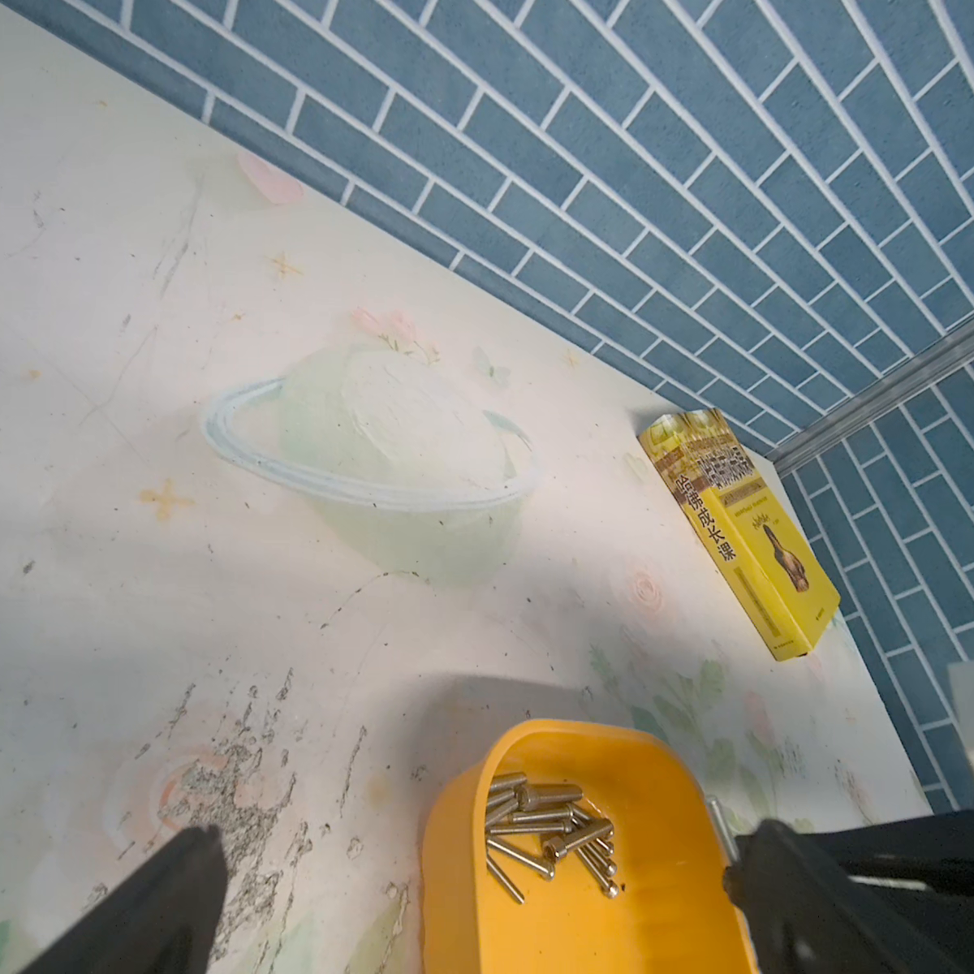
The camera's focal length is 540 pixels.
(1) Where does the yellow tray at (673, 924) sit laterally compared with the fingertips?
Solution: That's 11cm to the right.
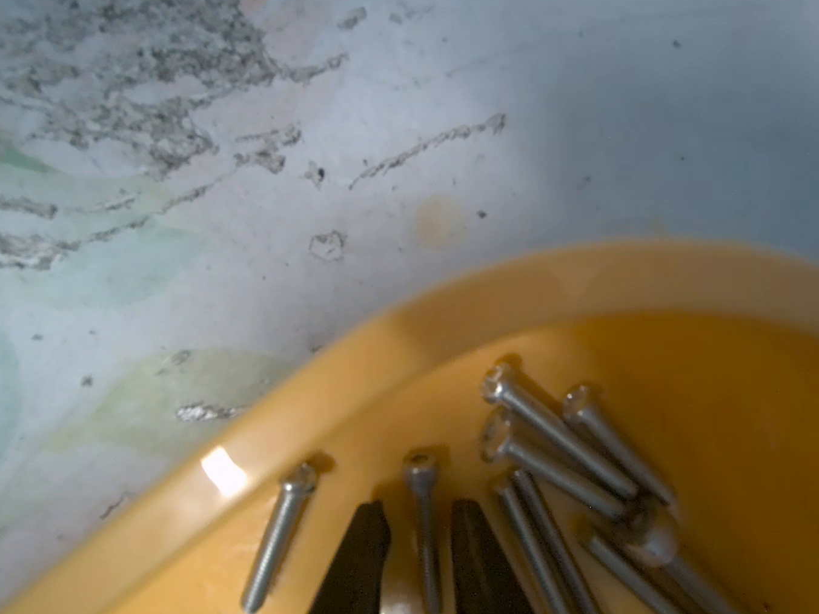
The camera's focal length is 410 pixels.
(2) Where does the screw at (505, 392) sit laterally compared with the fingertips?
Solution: That's 2cm to the right.
